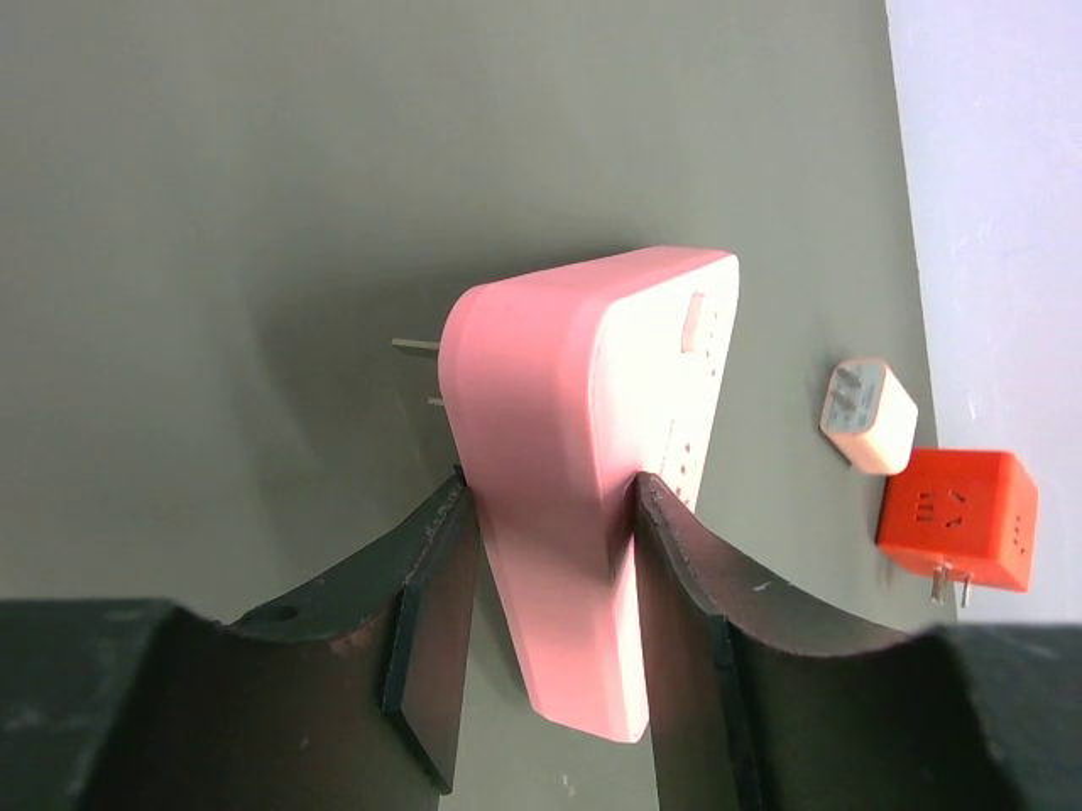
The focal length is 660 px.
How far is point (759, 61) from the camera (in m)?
0.281
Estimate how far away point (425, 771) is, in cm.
9.2
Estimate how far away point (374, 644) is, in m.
0.069
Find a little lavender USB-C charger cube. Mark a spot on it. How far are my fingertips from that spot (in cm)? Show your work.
Where the fingertips would meet: at (553, 491), depth ≈ 14.9 cm
Little lavender USB-C charger cube: at (869, 414), depth ≈ 30.1 cm
Forward = object depth - fingertip depth = 30.1 - 14.9 = 15.2 cm
Right of the fingertips ≈ 14.6 cm
Down from the fingertips ≈ -1.5 cm
Straight-line distance = √(forward² + right² + down²) = √(15.2² + 14.6² + (-1.5)²) = 21.1 cm
